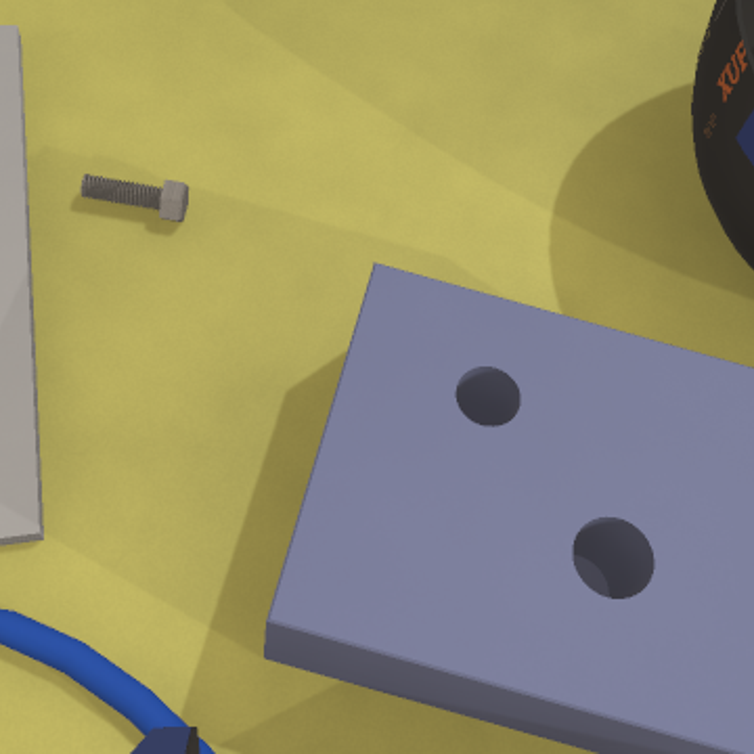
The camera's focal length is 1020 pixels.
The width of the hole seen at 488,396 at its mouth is 13mm.
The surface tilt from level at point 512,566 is 0 deg.
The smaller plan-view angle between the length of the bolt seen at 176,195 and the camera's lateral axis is 8 deg.
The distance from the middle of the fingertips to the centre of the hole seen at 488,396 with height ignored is 71mm.
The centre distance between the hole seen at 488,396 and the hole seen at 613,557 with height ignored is 39mm.
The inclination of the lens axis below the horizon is 64 deg.
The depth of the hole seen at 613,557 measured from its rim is 27mm.
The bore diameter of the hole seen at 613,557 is 16mm.
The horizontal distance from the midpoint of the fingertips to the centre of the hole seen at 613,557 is 45mm.
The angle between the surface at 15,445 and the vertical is 90 deg.
